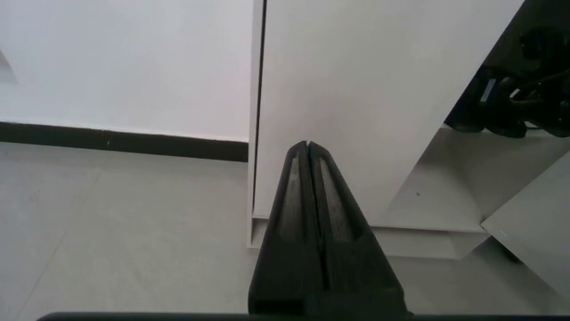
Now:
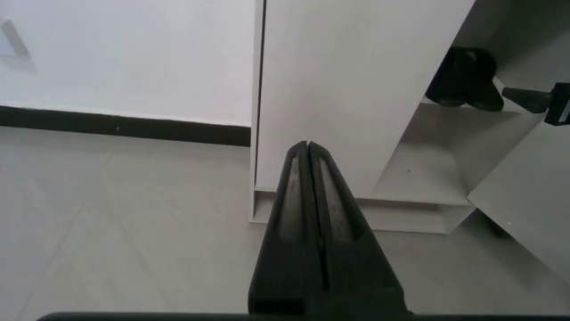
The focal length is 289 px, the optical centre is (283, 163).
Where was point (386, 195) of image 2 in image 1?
[395, 223]
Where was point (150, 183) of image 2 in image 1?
[141, 203]
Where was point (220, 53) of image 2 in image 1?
[216, 67]
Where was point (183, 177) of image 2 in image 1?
[177, 197]
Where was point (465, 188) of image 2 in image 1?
[479, 215]
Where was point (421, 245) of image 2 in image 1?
[430, 273]
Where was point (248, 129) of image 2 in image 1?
[246, 145]
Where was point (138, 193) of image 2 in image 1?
[128, 214]
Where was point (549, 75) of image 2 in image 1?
out of view
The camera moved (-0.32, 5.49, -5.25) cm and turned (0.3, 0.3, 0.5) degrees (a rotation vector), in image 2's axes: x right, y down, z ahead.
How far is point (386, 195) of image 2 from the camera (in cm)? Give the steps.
In image 1: (395, 223)
Lens distortion: small
Corrected for the turn = (395, 223) rotated by (-0.3, -0.3, -0.5) degrees = (394, 223)
Shift in y = 223 − 195 = 28 px
Pixels from centre = 223 − 163 = 60 px
Depth = (focal length × move down − pixels from centre × move ahead) / shift = (289 × 5.49 − 60 × (-5.25)) / 28 = (1586.61 − (-315)) / 28 = 1901.61 / 28 = 67.9 cm
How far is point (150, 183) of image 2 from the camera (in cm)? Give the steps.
In image 1: (141, 203)
Lens distortion: small
Corrected for the turn = (141, 203) rotated by (-0.3, -0.3, -0.5) degrees = (139, 206)
Shift in y = 206 − 183 = 23 px
Pixels from centre = 206 − 163 = 43 px
Depth = (focal length × move down − pixels from centre × move ahead) / shift = (289 × 5.49 − 43 × (-5.25)) / 23 = (1586.61 − (-225.75)) / 23 = 1812.36 / 23 = 78.8 cm
